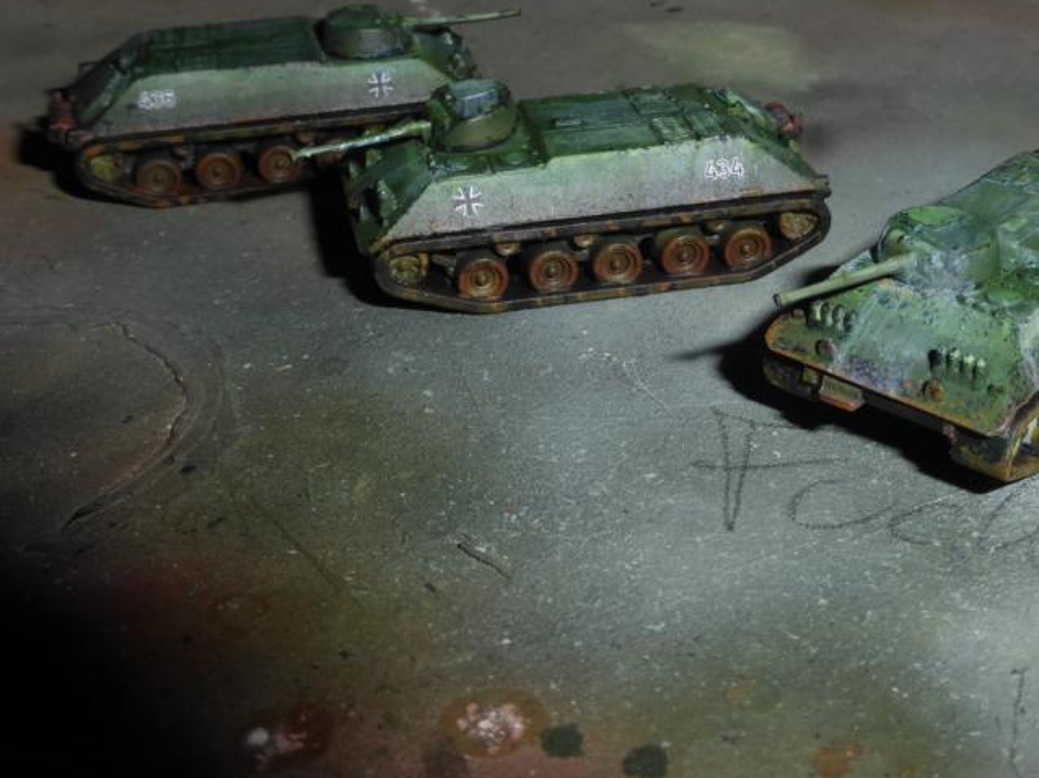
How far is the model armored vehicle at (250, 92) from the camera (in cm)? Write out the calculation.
Opposite edges: (41, 128), (479, 72)
True span ≈ 7.1 cm
Span in the image = √((479 - 41)² + (128 - 72)²) = 442 px
Focal length ≈ 1470 px
Depth = focal length · true span / span in the image = 1470 · 7.1 / 442 = 23.6 cm
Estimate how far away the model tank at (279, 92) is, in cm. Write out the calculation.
Opposite edges: (41, 128), (479, 72)
True span ≈ 7.1 cm
Span in the image = √((479 - 41)² + (128 - 72)²) = 442 px
Depth = focal length · true span / span in the image = 1470 · 7.1 / 442 = 23.6 cm
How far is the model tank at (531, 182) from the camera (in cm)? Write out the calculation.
Opposite edges: (352, 236), (826, 175)
True span ≈ 6.5 cm
Span in the image = √((826 - 352)² + (236 - 175)²) = 478 px
Depth = focal length · true span / span in the image = 1470 · 6.5 / 478 = 20.0 cm
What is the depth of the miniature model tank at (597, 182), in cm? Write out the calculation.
Opposite edges: (352, 236), (826, 175)
True span ≈ 6.5 cm
Span in the image = √((826 - 352)² + (236 - 175)²) = 478 px
Depth = focal length · true span / span in the image = 1470 · 6.5 / 478 = 20.0 cm
